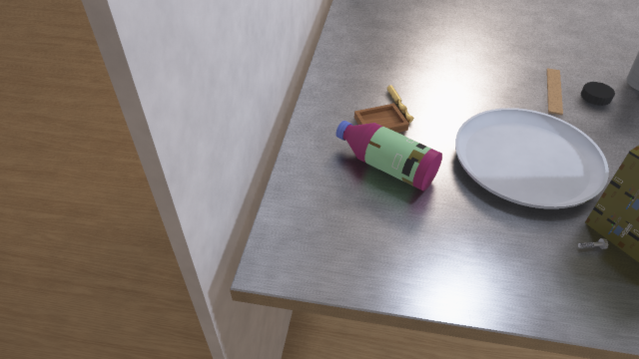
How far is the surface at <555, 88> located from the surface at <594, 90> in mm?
approx. 65 mm
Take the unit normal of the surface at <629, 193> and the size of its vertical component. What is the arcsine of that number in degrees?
approx. 0°
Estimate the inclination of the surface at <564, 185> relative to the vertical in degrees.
approx. 90°
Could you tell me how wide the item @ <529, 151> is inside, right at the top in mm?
approx. 221 mm
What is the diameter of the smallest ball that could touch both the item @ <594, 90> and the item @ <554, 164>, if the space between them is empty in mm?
approx. 118 mm
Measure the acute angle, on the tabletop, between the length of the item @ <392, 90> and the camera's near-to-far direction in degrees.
approx. 16°
